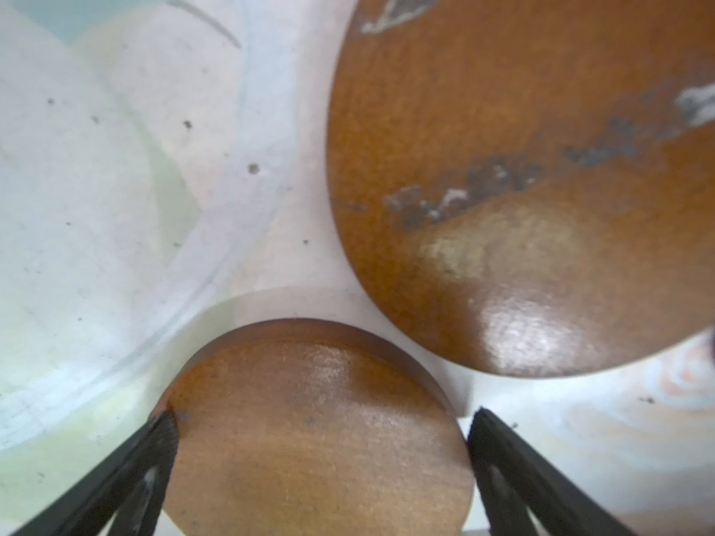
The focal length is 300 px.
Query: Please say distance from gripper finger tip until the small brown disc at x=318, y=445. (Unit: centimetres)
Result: 0.5 cm
